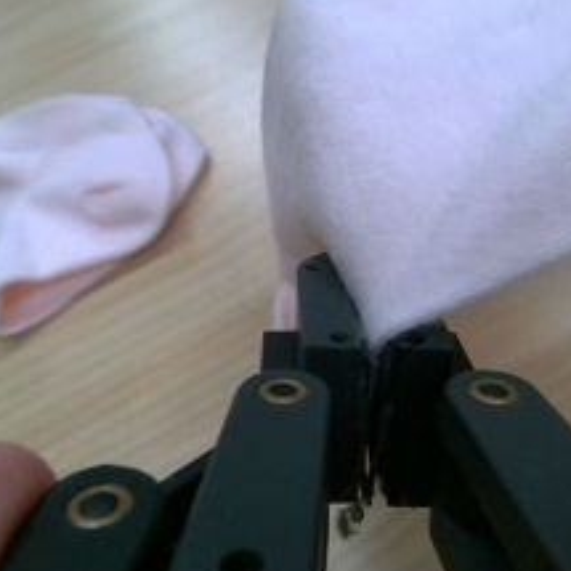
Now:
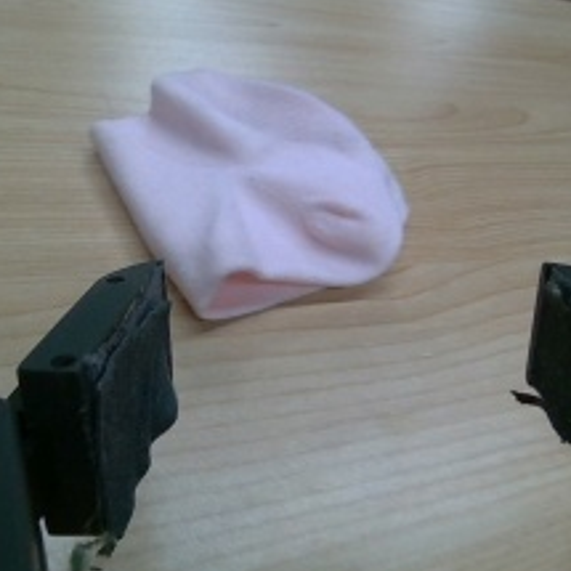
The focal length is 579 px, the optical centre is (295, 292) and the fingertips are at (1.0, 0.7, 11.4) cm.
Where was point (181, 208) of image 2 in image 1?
out of view
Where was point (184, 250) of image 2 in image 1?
out of view
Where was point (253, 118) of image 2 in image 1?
[29, 142]
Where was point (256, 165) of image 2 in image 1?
[39, 182]
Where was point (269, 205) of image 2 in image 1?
[57, 211]
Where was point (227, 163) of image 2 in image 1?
[16, 192]
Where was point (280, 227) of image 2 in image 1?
[69, 225]
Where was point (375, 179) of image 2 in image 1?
[144, 141]
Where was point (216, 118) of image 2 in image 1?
out of view
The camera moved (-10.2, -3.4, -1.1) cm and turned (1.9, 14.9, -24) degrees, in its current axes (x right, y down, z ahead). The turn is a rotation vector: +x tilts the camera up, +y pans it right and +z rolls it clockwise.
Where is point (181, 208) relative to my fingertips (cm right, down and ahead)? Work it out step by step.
Match in image 1: out of view, so can't triangulate
Estimated depth ≈ 17.0 cm
Right of the camera = (x - centre x) · depth / focal length = (181 - 295) · 17.0 / 579 = -3.3 cm
Down from the camera = (y - centre y) · depth / focal length = (208 - 292) · 17.0 / 579 = -2.5 cm
From the fingertips = (right, down, depth) - fingertips = (-3.3, -2.5, 17.0) - (1.0, 0.7, 11.4) = (-4.3, -3.2, 5.6) cm
Between the fingers? no
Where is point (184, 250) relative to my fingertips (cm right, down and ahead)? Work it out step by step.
Match in image 1: out of view, so can't triangulate
Estimated depth ≈ 16.0 cm
Right of the camera = (x - centre x) · depth / focal length = (184 - 295) · 16.0 / 579 = -3.1 cm
Down from the camera = (y - centre y) · depth / focal length = (250 - 292) · 16.0 / 579 = -1.2 cm
From the fingertips = (right, down, depth) - fingertips = (-3.1, -1.2, 16.0) - (1.0, 0.7, 11.4) = (-4.1, -1.9, 4.6) cm
Between the fingers? no
